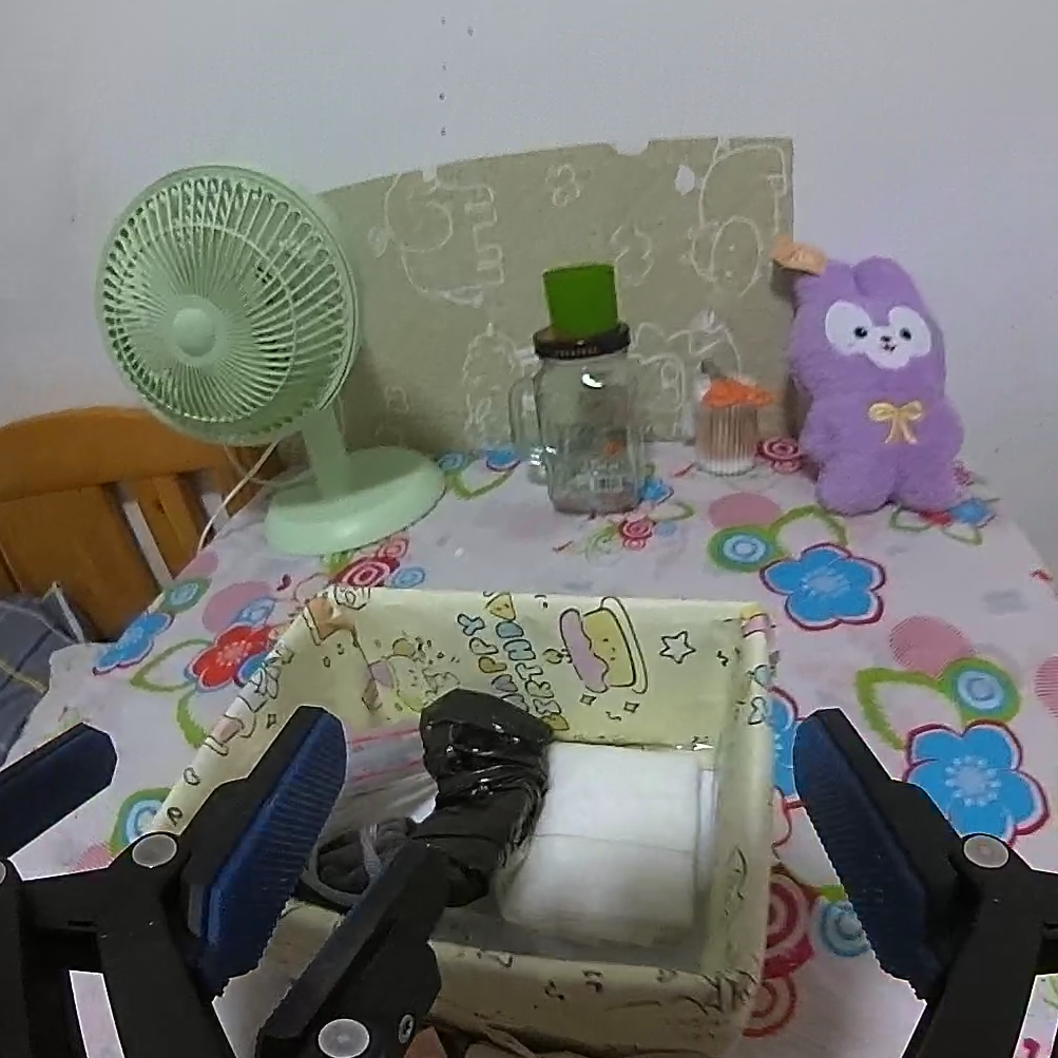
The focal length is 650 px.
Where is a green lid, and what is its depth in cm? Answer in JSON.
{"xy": [581, 297], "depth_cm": 42.5}
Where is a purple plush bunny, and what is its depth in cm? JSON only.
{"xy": [868, 354], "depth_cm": 43.6}
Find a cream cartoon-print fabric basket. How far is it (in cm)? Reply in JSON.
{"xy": [611, 669], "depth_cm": 25.8}
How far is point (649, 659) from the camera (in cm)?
25.3
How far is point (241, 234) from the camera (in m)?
0.337
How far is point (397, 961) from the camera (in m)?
0.083
